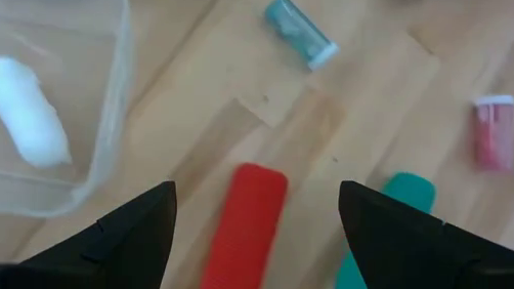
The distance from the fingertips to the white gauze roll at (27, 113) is 18 centimeters.
